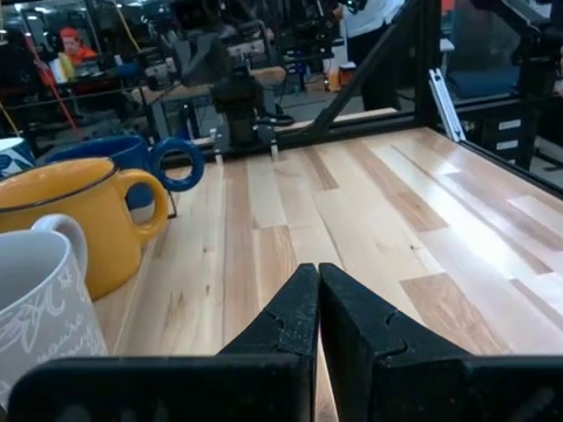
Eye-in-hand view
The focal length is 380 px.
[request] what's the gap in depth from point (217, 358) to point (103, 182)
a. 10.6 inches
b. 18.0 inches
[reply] a. 10.6 inches
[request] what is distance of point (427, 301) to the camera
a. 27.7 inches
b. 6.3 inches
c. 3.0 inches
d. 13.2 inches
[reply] d. 13.2 inches
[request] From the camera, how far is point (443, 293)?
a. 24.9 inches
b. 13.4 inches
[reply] b. 13.4 inches
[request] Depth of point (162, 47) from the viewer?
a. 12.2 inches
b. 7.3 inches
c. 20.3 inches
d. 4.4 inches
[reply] c. 20.3 inches
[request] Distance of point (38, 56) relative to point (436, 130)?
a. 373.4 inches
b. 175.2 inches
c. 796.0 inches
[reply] b. 175.2 inches
